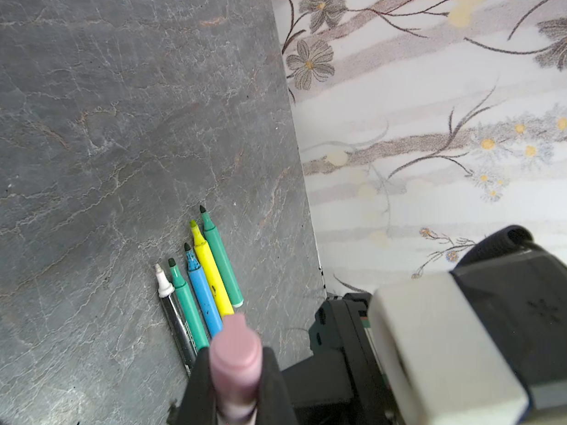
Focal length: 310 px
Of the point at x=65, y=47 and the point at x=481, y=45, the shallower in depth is the point at x=65, y=47.
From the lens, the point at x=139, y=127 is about 259 mm away.
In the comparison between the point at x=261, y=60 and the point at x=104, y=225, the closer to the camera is the point at x=104, y=225.
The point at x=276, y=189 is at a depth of 516 mm.
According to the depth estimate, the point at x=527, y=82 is 568 mm from the camera.
